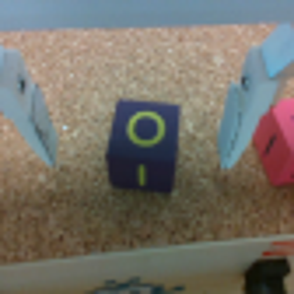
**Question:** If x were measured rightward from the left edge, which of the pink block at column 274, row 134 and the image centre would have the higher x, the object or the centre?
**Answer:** the object

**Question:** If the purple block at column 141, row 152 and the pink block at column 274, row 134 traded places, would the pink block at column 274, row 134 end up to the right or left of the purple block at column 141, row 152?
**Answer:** left

